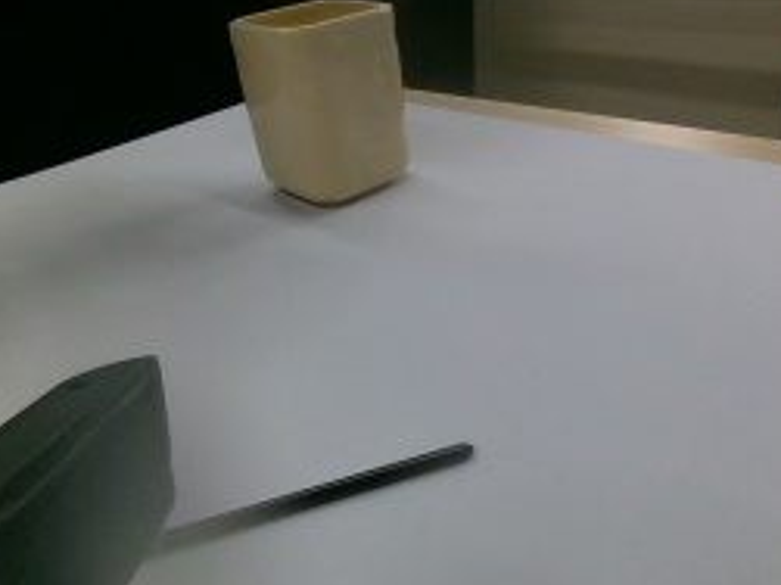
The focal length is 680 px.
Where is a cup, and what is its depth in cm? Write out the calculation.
Pixel: (325, 101)
Endpoints: (250, 112), (404, 92)
Apparent span = sqrt((404 - 250)**2 + (112 - 92)**2) = 155 px
True span ~ 9.9 cm
Distance = focal length * true span / apparent span = 680 * 9.9 / 155 = 43.4 cm
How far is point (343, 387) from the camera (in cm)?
28.1
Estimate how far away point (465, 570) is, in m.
0.202
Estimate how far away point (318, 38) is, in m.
0.381
